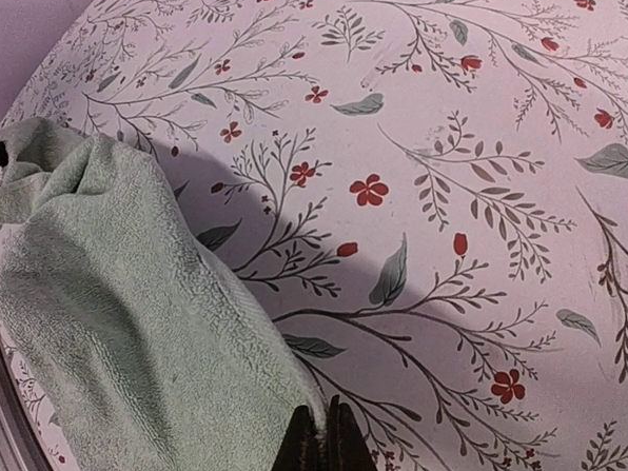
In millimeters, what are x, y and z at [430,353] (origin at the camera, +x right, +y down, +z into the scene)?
(46, 47, 133)

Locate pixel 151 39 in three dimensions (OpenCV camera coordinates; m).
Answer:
(-0.153, -0.183, 0.278)

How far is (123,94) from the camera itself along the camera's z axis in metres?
0.261

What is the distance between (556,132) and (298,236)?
13.6 cm

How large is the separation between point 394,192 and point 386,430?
0.337 ft

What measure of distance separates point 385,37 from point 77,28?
46.8cm

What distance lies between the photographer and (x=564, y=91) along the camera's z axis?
0.471ft

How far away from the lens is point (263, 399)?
0.133m

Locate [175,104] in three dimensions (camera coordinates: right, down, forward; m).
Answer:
(-0.098, -0.092, 0.229)

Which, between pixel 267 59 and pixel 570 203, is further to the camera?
pixel 267 59

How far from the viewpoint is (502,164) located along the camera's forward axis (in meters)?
0.145

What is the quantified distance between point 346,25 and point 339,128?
0.268 feet

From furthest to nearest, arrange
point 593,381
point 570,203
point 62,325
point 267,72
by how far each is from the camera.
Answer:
point 267,72 → point 62,325 → point 570,203 → point 593,381

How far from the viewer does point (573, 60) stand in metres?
0.146

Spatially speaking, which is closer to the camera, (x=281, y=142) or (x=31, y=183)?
(x=281, y=142)

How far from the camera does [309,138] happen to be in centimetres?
18.2

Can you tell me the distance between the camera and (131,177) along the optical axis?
0.597 feet

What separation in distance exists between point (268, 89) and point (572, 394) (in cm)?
22.2

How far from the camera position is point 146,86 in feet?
0.823

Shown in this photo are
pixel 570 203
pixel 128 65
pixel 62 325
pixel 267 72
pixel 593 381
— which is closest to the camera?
pixel 593 381

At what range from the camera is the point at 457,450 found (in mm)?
117

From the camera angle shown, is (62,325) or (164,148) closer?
(62,325)
